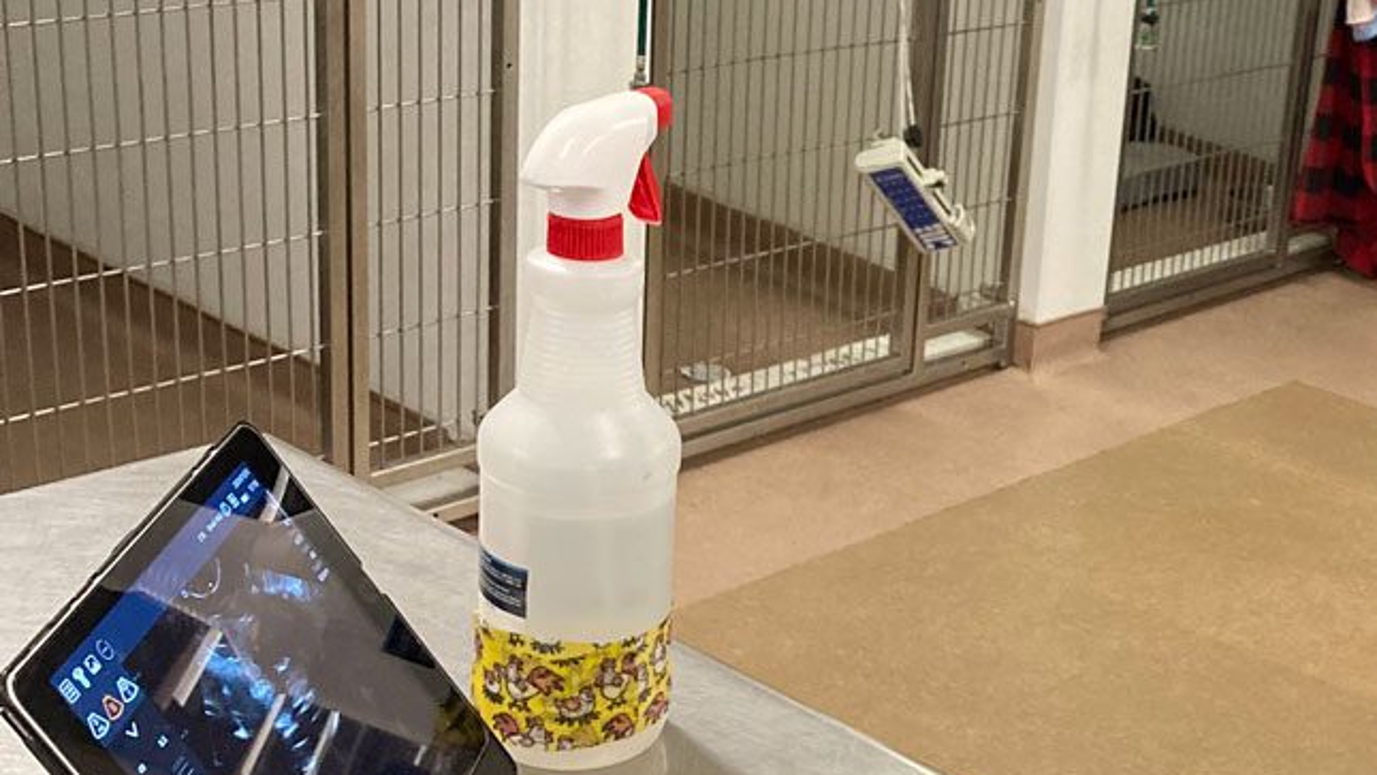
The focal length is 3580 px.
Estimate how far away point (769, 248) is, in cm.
351.3
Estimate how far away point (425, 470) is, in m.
3.08
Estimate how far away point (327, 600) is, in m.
1.42
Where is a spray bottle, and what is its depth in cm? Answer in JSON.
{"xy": [581, 466], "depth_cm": 147.6}
